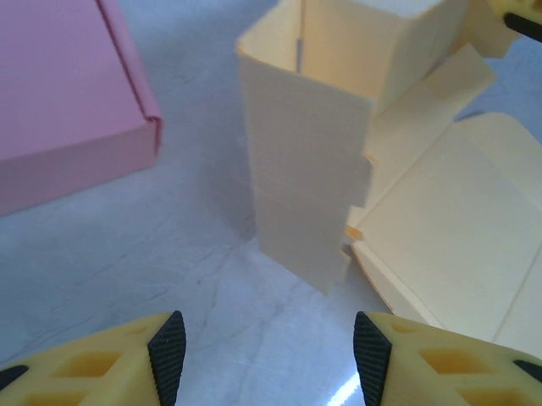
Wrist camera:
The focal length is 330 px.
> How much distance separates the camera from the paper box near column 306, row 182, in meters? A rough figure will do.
0.10 m.
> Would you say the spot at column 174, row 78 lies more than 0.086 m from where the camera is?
Yes.
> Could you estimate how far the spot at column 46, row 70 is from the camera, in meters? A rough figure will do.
0.12 m.
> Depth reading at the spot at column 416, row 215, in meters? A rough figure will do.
0.21 m.
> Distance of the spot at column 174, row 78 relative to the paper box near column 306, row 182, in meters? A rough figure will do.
0.12 m.
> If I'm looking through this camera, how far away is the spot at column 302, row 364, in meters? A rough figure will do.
0.16 m.
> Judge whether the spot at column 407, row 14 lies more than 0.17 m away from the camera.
No.
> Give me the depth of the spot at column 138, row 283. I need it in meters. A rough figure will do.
0.15 m.
